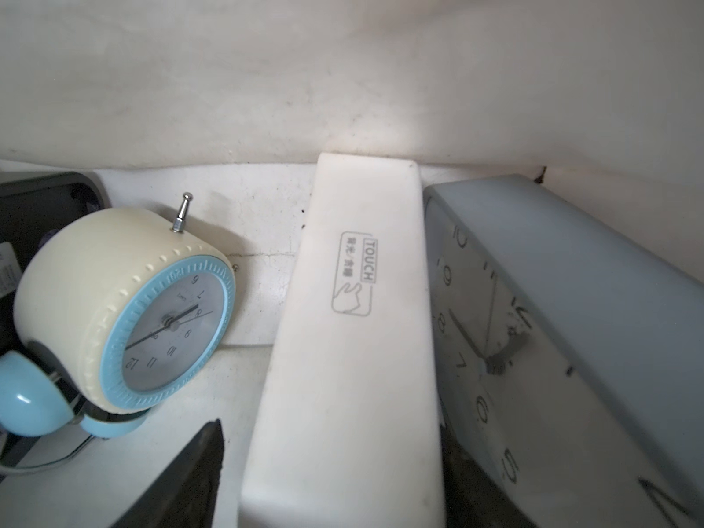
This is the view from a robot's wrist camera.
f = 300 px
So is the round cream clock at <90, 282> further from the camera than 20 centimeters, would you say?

No.

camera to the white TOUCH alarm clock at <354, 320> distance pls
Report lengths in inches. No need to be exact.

4 inches.

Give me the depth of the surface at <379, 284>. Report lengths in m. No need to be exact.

0.10 meters.

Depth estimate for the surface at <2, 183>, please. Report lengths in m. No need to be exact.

0.11 meters.

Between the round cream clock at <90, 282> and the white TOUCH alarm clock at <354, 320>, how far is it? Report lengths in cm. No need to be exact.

10 centimeters.

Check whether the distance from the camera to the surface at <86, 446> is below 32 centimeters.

Yes.

